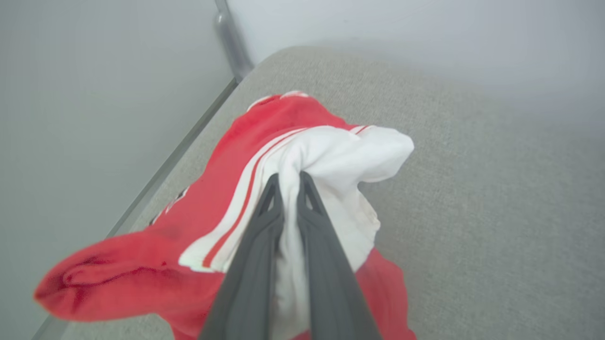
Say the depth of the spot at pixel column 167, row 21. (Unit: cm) 40.7
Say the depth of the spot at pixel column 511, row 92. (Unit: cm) 37.0
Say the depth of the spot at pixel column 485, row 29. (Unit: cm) 32.4
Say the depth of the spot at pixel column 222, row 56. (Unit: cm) 55.6
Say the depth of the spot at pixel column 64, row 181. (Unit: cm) 35.8
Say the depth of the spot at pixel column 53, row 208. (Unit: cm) 35.4
